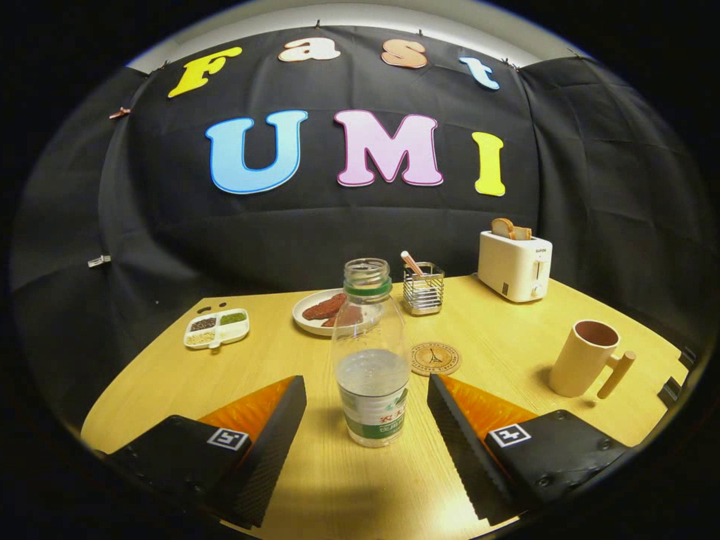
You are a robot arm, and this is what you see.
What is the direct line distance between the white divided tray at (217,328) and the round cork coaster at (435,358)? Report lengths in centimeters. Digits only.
44.0
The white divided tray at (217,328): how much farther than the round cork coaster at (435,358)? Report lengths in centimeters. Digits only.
10.8
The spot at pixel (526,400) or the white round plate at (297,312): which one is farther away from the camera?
white round plate at (297,312)
